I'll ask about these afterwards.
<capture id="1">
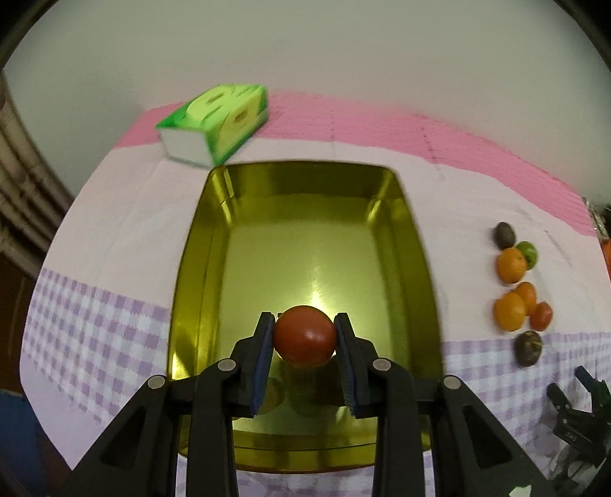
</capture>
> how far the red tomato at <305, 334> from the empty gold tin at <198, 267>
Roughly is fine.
Straight line: 12 cm.
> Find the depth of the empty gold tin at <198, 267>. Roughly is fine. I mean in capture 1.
Around 18 cm.
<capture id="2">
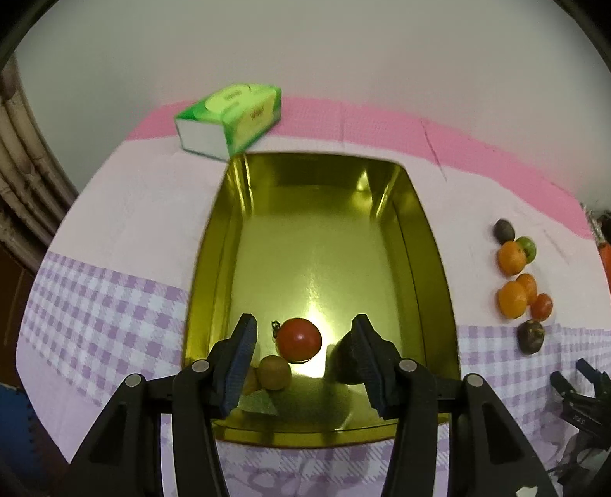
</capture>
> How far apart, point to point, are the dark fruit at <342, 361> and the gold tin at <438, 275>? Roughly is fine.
Looks like 10 cm.
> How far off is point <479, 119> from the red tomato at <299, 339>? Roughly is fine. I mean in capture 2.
My estimate is 53 cm.
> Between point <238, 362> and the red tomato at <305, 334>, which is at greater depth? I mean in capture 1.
The red tomato at <305, 334>, I'd say.
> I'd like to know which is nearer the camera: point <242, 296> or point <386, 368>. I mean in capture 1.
It looks like point <386, 368> is nearer.
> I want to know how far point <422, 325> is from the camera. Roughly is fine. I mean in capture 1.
16 cm.
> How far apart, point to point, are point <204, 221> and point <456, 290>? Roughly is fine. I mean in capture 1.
My estimate is 25 cm.
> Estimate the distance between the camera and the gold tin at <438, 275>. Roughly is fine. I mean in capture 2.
It's 16 cm away.
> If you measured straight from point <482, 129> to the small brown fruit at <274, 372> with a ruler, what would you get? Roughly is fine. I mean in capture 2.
Around 56 cm.
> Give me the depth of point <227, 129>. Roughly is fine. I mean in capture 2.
About 25 cm.
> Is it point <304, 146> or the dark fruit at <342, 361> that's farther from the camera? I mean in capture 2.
Point <304, 146> is further away.
